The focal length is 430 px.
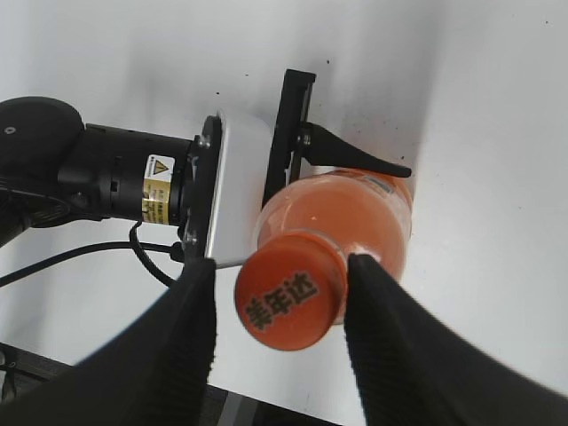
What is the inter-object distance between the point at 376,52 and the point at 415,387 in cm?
30.7

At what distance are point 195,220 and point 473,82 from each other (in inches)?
9.25

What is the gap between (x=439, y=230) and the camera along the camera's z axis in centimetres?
33.6

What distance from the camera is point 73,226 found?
0.427 m

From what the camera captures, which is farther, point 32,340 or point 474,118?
point 32,340

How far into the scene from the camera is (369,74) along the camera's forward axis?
33.8 cm

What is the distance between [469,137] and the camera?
32.2cm

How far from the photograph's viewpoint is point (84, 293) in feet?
1.431

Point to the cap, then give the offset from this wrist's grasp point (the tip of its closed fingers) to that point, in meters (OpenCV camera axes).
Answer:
(280, 306), offset (0.000, 0.003, -0.009)

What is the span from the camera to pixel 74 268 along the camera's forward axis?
435mm

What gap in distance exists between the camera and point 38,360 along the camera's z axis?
0.494 m

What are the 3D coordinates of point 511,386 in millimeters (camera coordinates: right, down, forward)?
(33, 28, 64)

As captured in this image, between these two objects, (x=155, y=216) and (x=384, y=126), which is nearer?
(x=155, y=216)

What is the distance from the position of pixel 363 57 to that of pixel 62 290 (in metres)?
0.366

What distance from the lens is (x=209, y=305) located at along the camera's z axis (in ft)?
0.357

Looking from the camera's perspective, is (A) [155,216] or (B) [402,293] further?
(A) [155,216]

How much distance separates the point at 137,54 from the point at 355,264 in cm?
35.2

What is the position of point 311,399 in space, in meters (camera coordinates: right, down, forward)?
(0.022, 0.176, 0.381)
